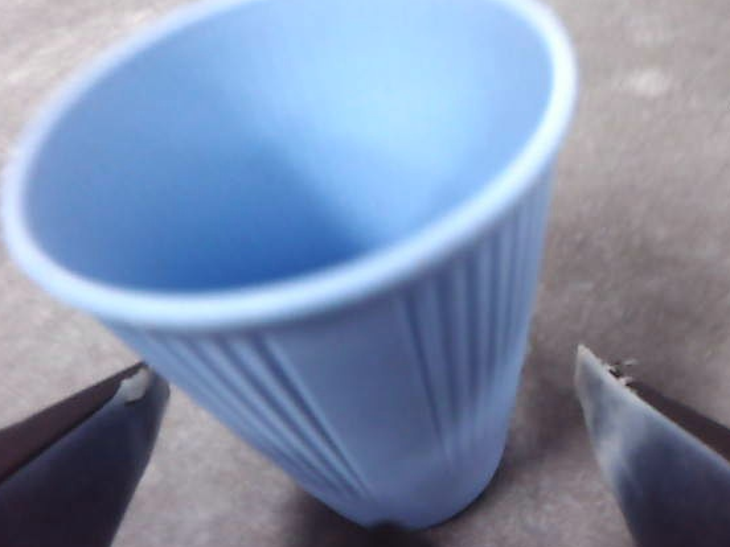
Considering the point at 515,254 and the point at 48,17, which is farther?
the point at 48,17

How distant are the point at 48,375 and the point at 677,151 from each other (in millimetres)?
240

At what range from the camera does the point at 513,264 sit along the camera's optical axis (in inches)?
3.01

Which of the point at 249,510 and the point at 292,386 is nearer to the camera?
the point at 292,386

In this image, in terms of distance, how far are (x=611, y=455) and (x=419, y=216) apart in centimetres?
6.7

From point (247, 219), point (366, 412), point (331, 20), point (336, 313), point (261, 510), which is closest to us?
point (336, 313)

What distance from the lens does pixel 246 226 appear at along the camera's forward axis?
5.39 inches

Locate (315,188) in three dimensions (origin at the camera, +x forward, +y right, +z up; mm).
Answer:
(145, -12, 21)

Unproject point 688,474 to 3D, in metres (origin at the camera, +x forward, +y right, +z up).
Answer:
(0.096, 0.052, -0.033)

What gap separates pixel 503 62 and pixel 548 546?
0.363 ft

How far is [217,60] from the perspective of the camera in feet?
0.379

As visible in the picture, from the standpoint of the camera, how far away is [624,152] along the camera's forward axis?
0.224 metres

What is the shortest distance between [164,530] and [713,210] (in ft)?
0.641

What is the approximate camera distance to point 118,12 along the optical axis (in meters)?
0.426

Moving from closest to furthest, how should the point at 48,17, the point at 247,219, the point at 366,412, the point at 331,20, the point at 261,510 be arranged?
1. the point at 366,412
2. the point at 331,20
3. the point at 247,219
4. the point at 261,510
5. the point at 48,17

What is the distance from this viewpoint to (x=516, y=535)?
14.5 centimetres

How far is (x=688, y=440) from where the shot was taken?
3.80 inches

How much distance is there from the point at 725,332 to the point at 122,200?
160 mm

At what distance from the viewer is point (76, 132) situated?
0.097 meters

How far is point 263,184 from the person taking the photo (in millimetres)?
136

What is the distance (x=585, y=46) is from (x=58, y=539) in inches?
10.93

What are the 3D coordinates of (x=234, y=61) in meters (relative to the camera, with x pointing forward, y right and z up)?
(0.117, -0.026, 0.042)

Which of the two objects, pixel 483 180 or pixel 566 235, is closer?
pixel 483 180
